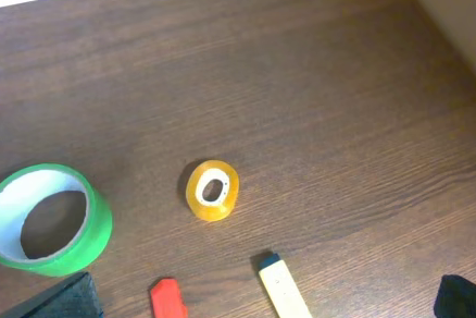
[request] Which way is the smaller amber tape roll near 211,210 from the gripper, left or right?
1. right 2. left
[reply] 2. left
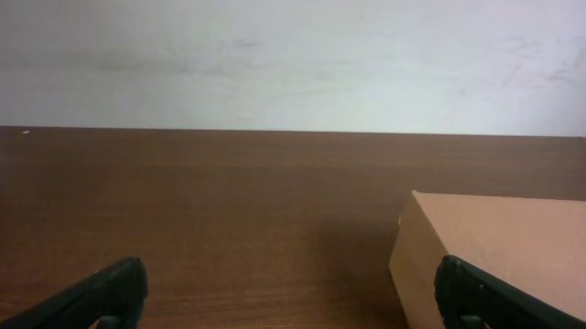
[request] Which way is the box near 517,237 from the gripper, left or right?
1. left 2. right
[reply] 2. right
